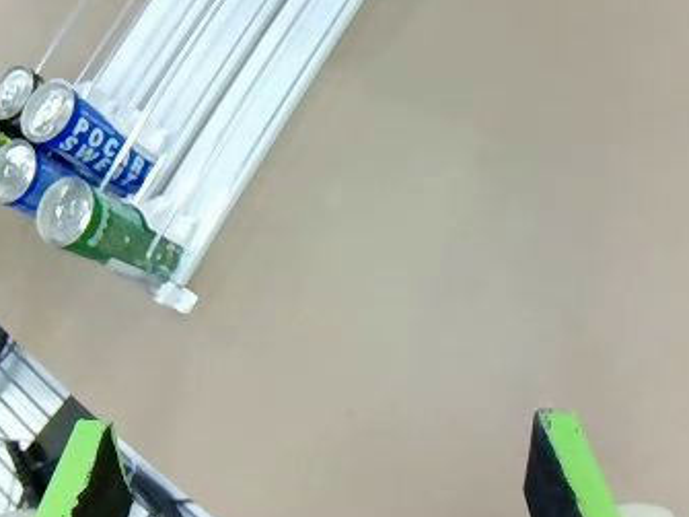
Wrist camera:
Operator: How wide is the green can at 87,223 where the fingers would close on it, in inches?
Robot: 1.8 inches
